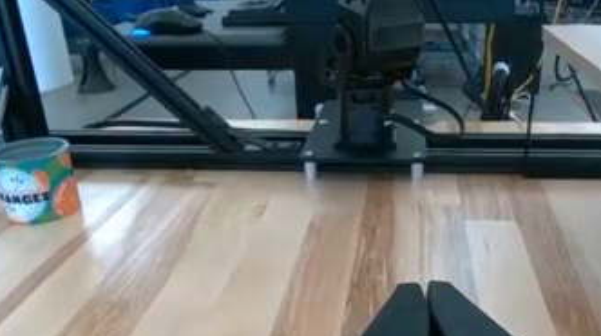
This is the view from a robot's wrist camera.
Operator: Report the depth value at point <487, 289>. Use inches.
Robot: 15.2 in
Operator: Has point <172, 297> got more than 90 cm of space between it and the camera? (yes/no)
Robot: No
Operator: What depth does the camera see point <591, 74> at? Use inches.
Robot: 14.2 in
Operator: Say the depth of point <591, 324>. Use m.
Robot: 0.340 m
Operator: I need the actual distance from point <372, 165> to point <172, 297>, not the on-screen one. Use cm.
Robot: 25.0 cm
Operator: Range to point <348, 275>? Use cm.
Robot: 41.7 cm
